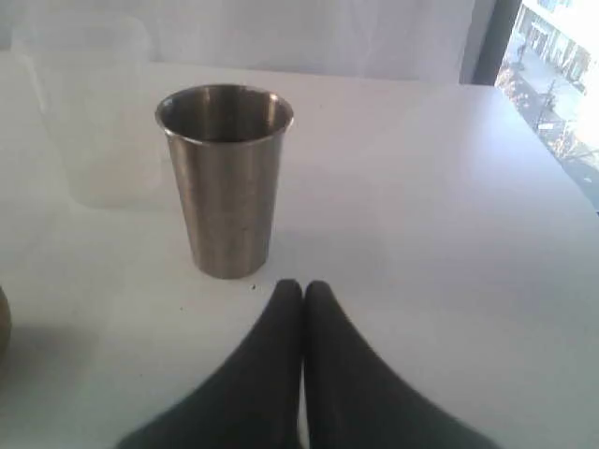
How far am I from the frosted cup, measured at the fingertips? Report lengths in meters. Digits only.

0.309

